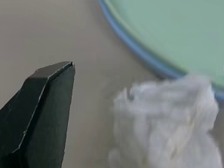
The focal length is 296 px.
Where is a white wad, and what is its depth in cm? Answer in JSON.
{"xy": [168, 140], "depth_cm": 11.4}
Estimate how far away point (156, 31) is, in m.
0.207
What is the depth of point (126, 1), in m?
0.222
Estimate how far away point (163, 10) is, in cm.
22.5
